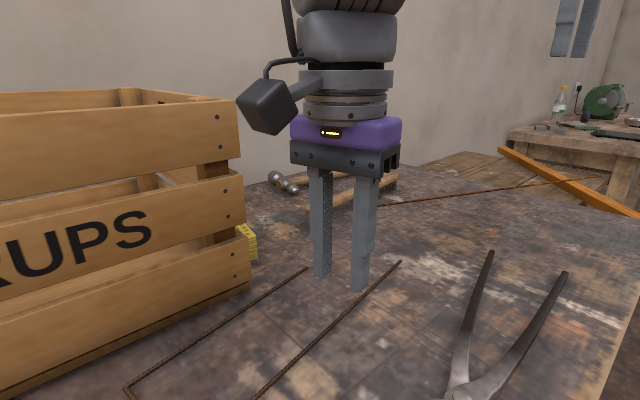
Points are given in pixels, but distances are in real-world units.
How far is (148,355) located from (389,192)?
498mm

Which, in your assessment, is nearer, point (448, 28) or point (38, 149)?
point (38, 149)

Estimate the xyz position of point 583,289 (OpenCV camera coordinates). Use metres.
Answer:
(0.298, 0.101, 0.380)

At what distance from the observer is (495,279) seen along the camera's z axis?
0.399 m

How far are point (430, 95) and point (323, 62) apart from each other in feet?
3.818

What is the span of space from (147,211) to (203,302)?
0.390 feet

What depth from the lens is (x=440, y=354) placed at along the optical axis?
29.5 centimetres

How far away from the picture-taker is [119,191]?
0.522 metres

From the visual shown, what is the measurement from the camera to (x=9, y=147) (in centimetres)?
21.0

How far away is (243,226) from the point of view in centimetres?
45.7

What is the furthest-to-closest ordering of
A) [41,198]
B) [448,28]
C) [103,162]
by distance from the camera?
[448,28]
[41,198]
[103,162]

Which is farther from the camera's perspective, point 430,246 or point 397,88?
point 397,88

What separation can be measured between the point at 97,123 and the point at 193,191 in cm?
8.8

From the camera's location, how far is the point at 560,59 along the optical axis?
2118 mm

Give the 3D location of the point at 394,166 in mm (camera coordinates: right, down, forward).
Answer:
(58, -26, 262)

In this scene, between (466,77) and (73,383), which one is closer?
(73,383)

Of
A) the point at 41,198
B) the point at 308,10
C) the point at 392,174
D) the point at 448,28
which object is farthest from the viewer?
the point at 448,28

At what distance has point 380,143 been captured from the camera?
230mm

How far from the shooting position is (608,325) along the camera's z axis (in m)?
0.327

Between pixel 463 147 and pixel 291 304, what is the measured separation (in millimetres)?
1441

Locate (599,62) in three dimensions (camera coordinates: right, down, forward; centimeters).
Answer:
(230.0, -113.1, 276.3)

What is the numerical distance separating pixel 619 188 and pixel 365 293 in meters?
1.836

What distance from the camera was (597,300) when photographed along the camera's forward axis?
1.188 ft
